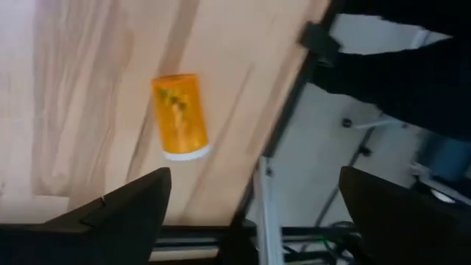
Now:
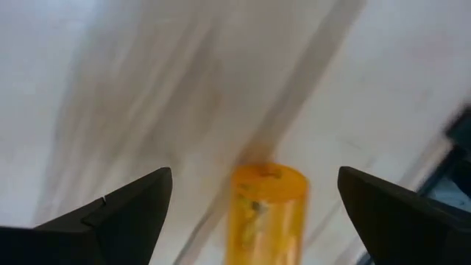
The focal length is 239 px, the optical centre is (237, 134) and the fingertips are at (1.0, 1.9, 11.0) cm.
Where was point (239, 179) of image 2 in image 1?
[156, 84]
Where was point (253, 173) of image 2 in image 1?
[168, 80]
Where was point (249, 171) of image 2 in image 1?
[163, 80]
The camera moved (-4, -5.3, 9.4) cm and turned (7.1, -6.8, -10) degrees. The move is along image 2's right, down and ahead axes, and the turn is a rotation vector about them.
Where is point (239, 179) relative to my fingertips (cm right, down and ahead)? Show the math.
Same point in image 1: (156, 84)
Lens distortion: small
Without the rotation = (156, 84) rotated by (-7.1, 6.8, 10) degrees = (195, 105)
Disparity in y = 105 − 179 = -74 px
Pixels from centre = 105 − 134 = -29 px
Depth = (focal length × move down − pixels from centre × move ahead) ÷ disparity = (239 × (-5.3) − (-29) × 9.4) ÷ (-74) = (-1266.7 − (-272.6)) ÷ (-74) = -994.1 ÷ (-74) = 13.4 cm
Right of the camera = (x − centre x) × depth ÷ focal length = (239 − 237) × 13.4 ÷ 239 = 0.1 cm
Down from the camera = (y − centre y) × depth ÷ focal length = (179 − 134) × 13.4 ÷ 239 = 2.5 cm
Offset = (right, down, depth) − fingertips = (0.1, 2.5, 13.4) − (1.0, 1.9, 11.0) = (-0.9, 0.6, 2.4) cm
Is that point where the fingertips would close? no
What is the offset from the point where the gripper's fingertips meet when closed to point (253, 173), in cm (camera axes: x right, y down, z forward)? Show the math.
Same point in image 1: (168, 80)
Lens distortion: small
Without the rotation = (168, 80) rotated by (-7.1, 6.8, 10) degrees = (206, 103)
Disparity in y = 103 − 173 = -70 px
Pixels from centre = 103 − 134 = -31 px
Depth = (focal length × move down − pixels from centre × move ahead) ÷ disparity = (239 × (-5.3) − (-31) × 9.4) ÷ (-70) = (-1266.7 − (-291.4)) ÷ (-70) = -975.3 ÷ (-70) = 13.9 cm
Right of the camera = (x − centre x) × depth ÷ focal length = (253 − 237) × 13.9 ÷ 239 = 0.9 cm
Down from the camera = (y − centre y) × depth ÷ focal length = (173 − 134) × 13.9 ÷ 239 = 2.3 cm
Offset = (right, down, depth) − fingertips = (0.9, 2.3, 13.9) − (1.0, 1.9, 11.0) = (-0.1, 0.4, 2.9) cm
Is that point where the fingertips would close? no
